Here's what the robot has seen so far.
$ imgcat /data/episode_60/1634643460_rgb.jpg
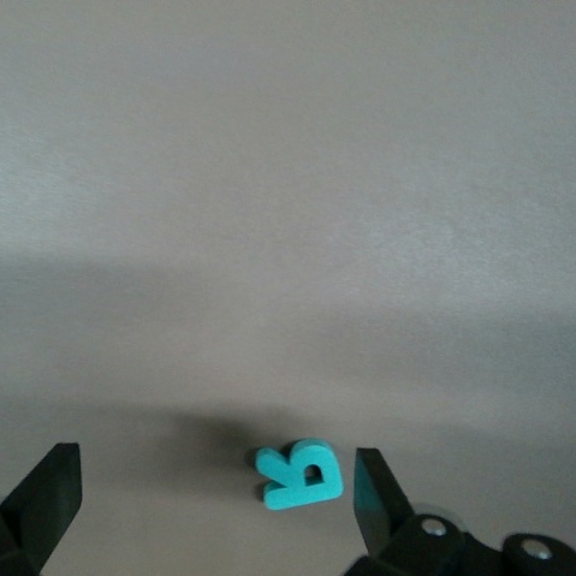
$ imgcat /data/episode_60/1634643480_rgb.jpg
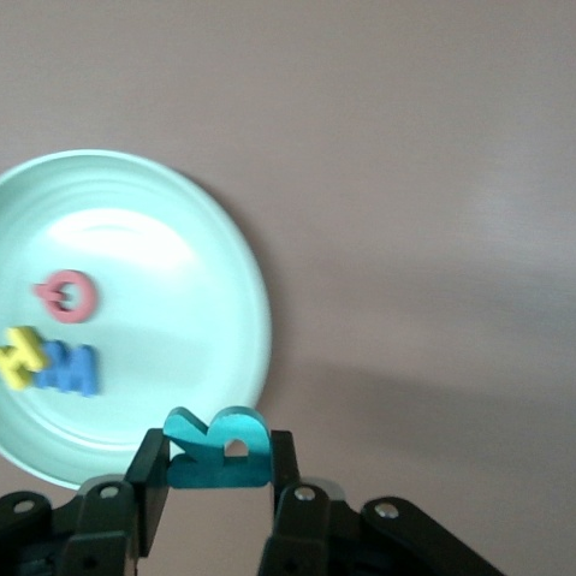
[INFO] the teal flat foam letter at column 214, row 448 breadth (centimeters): 2.8
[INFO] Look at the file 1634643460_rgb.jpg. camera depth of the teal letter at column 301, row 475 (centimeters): 19.7
